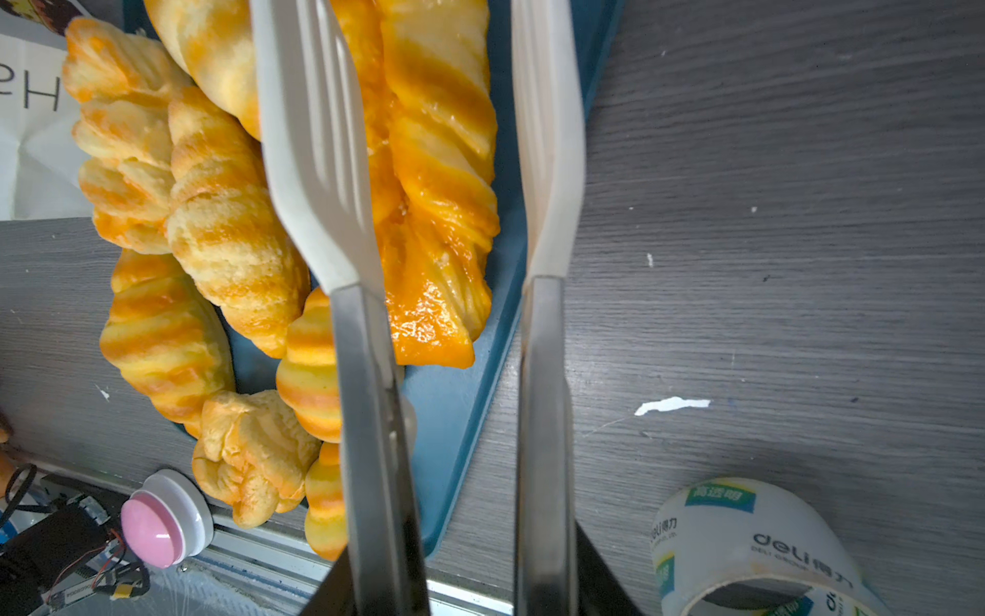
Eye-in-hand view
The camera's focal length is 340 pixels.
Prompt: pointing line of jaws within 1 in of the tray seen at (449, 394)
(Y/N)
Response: N

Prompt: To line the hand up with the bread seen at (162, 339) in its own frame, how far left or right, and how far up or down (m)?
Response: left 0.193 m; down 0.025 m

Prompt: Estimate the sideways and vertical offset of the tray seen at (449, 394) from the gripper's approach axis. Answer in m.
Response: left 0.010 m; down 0.049 m

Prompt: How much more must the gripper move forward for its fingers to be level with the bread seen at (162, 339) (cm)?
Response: 12.9 cm

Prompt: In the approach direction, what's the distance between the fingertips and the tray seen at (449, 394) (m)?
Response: 0.105 m

